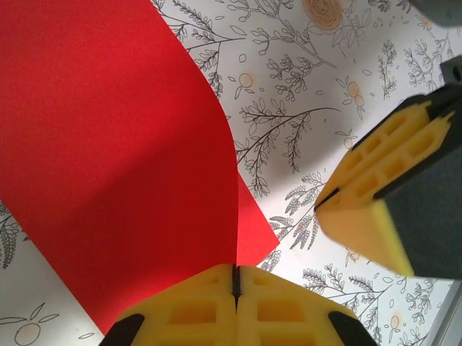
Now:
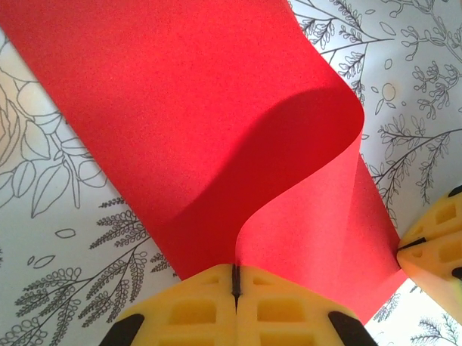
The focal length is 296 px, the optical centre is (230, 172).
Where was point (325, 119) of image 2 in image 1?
[180, 103]
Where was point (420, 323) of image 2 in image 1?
[304, 275]
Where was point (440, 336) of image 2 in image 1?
[326, 286]
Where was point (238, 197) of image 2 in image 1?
[104, 171]
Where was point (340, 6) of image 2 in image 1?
[190, 14]
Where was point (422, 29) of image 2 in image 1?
[271, 29]
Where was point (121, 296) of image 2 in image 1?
out of view
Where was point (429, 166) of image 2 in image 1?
[294, 140]
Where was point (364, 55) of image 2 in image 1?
[217, 52]
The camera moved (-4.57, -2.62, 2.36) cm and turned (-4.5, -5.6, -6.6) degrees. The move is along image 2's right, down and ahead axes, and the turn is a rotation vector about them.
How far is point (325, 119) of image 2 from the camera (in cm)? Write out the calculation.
Same point in image 1: (180, 103)
Lens distortion: small
With the camera's turn undone = (180, 103) rotated by (4.5, 5.6, 6.6) degrees = (218, 75)
Shift in x = 218 − 325 = -107 px
Pixels from centre = 218 − 230 = -12 px
Depth = (focal length × move right − pixels from centre × move ahead) ÷ shift = (296 × (-4.57) − (-12) × 2.36) ÷ (-107) = (-1352.72 − (-28.32)) ÷ (-107) = -1324.4 ÷ (-107) = 12.4 cm
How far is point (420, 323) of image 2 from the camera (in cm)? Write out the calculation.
Same point in image 1: (304, 275)
Lens distortion: small
With the camera's turn undone = (304, 275) rotated by (4.5, 5.6, 6.6) degrees = (322, 261)
Shift in x = 322 − 420 = -98 px
Pixels from centre = 322 − 230 = 92 px
Depth = (focal length × move right − pixels from centre × move ahead) ÷ shift = (296 × (-4.57) − 92 × 2.36) ÷ (-98) = (-1352.72 − 217.12) ÷ (-98) = -1569.84 ÷ (-98) = 16.0 cm
